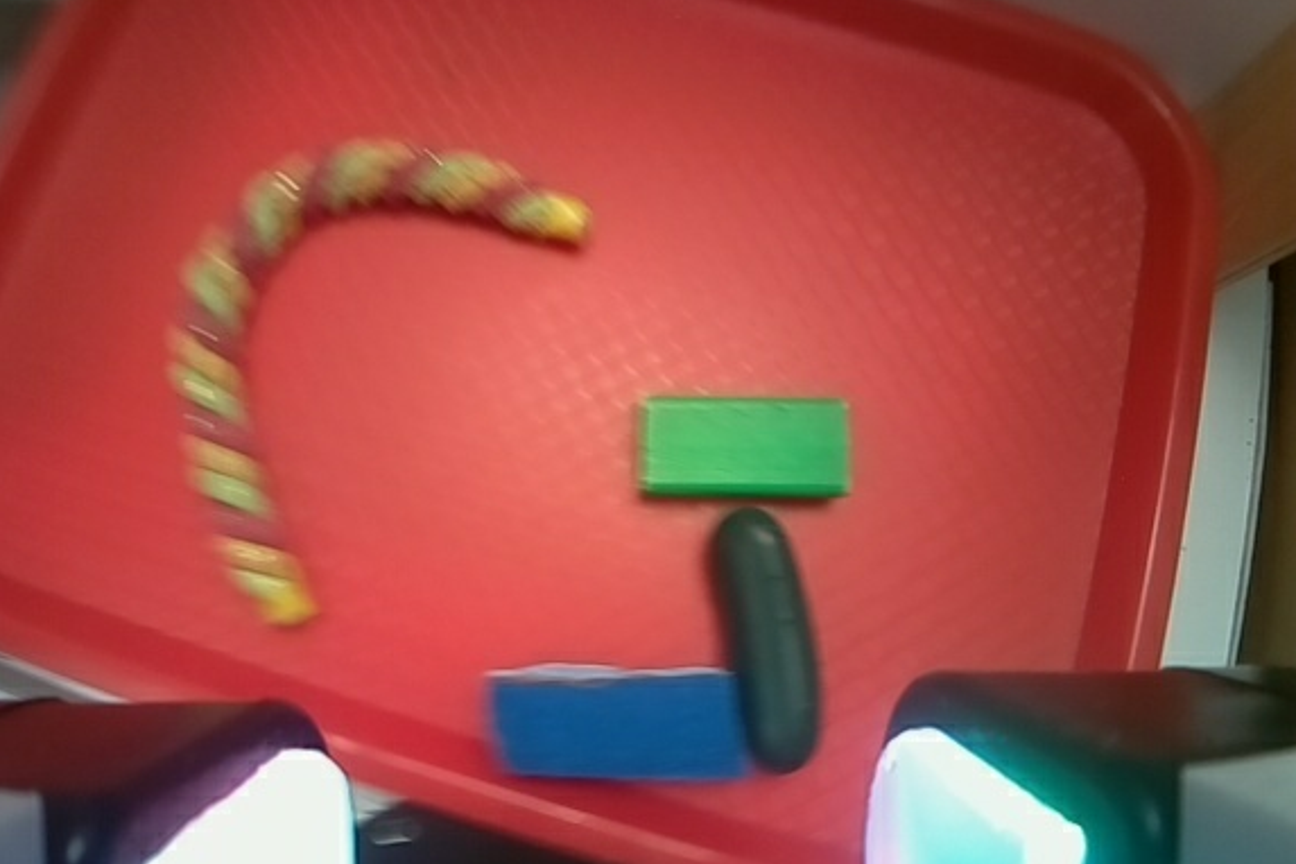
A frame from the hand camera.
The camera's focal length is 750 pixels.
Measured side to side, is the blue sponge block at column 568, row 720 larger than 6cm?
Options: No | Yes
No
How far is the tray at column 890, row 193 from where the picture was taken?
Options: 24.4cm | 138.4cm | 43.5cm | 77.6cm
24.4cm
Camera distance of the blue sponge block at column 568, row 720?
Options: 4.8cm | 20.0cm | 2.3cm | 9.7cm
20.0cm
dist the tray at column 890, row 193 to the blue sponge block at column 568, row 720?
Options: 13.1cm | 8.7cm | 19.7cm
19.7cm
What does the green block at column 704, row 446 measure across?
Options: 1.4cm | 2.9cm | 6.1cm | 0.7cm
2.9cm
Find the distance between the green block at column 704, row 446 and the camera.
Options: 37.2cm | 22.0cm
22.0cm
